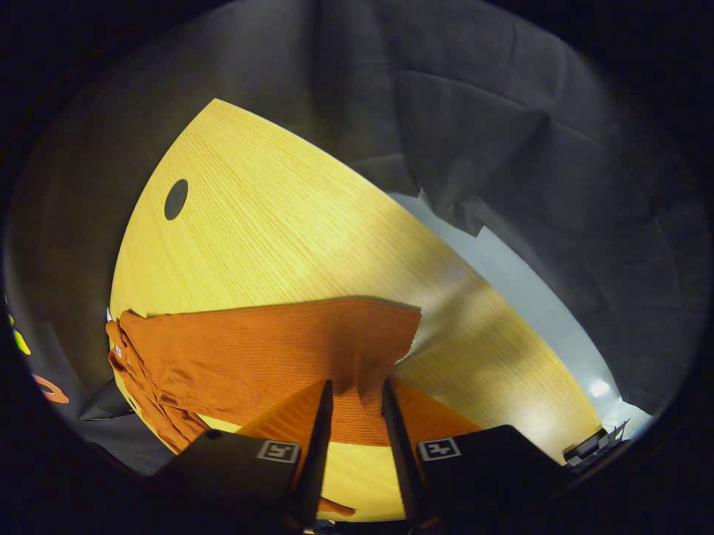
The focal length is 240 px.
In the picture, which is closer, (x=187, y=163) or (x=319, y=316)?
(x=319, y=316)

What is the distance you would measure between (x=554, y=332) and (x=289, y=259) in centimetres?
93.6

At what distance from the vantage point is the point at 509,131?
256mm

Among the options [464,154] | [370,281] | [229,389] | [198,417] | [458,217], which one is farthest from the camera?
[458,217]

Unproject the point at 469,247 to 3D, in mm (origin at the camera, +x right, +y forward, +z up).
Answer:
(381, 745, 77)

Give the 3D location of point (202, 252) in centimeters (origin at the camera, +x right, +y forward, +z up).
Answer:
(-14.4, 19.0, 1.7)

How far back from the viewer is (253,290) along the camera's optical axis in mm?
168

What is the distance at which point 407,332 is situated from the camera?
0.133 meters

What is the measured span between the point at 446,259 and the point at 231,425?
279mm

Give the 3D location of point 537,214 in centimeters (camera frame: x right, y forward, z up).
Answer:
(37.5, 38.3, 12.9)

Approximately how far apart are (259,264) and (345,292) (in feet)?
0.233

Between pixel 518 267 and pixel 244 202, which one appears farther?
pixel 518 267

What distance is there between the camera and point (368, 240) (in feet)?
0.472

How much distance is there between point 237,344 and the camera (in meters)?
0.169

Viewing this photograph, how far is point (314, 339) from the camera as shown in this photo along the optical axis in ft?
0.489

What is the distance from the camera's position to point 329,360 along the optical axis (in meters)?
0.145

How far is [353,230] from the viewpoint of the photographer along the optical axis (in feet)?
0.483

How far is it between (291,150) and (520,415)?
11.32 inches

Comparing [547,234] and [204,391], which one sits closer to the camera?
[204,391]

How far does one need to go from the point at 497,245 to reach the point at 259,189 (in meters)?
0.764

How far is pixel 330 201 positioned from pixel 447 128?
356 mm

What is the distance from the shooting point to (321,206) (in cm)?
15.5

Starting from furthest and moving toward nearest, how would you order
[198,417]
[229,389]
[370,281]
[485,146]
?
[485,146], [198,417], [229,389], [370,281]
